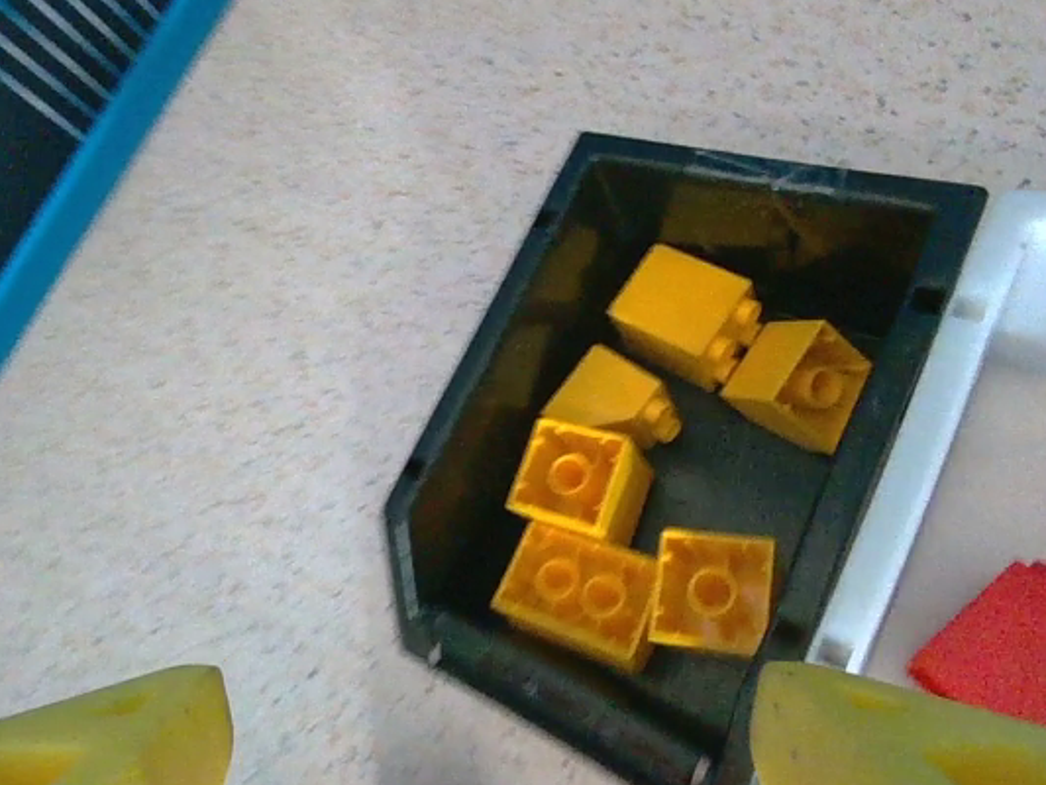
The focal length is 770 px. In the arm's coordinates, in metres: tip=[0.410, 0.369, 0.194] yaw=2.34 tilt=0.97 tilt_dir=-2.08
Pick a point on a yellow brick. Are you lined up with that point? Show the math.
Yellow brick: at (577, 591)
Where the gripper would land if it went straight down: (686, 749)
Gap right in the picture ≈ -0.030 m
Gap up in the picture ≈ 0.048 m
Picture right, in the arm's axes = (cos(yaw), sin(yaw)) = (cos(2.34), sin(2.34)) = (-0.696, 0.718)
Picture up, in the arm's axes = (-sin(yaw), cos(yaw)) = (-0.718, -0.696)
Move = gap right × picture right + gap up × picture up = -0.030 × (-0.696, 0.718) + 0.048 × (-0.718, -0.696) = (-0.014, -0.055) m
Target = tip + move = (0.410, 0.369) + (-0.014, -0.055) = (0.396, 0.314) m
Distance to move = √((-0.014)² + (-0.055)²) = 0.057 m
Lined up (within 0.02 m)? 0.057 ≥ 0.02, so no
